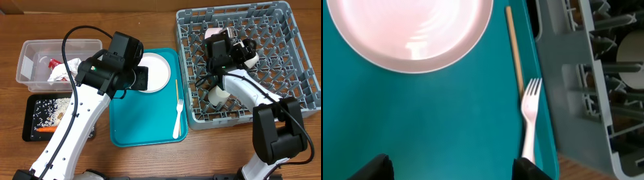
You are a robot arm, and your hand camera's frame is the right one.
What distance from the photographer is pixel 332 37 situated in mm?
277

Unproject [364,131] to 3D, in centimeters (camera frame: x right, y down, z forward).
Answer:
(-14.0, 4.9, 29.7)

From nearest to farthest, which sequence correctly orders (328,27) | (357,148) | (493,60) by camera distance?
(328,27), (357,148), (493,60)

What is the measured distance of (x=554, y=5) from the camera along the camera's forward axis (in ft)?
0.961

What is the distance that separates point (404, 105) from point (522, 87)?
15.2 cm

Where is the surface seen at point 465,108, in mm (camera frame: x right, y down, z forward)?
(-24, 23, 331)

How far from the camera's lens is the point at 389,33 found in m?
0.291

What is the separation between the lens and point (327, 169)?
289 millimetres

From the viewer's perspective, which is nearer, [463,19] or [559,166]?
[463,19]

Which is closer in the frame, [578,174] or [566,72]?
[566,72]

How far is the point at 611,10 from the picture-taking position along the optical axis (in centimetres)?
37.5

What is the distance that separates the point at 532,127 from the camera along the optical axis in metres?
0.347

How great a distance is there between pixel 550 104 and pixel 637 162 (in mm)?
110

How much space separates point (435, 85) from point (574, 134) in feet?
0.567

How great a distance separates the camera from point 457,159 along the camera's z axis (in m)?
0.334

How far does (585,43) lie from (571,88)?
0.059 m

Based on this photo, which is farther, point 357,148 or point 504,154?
point 504,154

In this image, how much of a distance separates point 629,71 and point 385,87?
0.892 feet

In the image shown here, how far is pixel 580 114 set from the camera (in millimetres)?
308

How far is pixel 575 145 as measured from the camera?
328 mm

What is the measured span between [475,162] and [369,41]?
196 mm

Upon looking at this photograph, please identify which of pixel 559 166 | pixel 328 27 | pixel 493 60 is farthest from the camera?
pixel 559 166

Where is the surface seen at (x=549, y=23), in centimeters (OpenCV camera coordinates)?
(7.4, -7.5, 30.3)
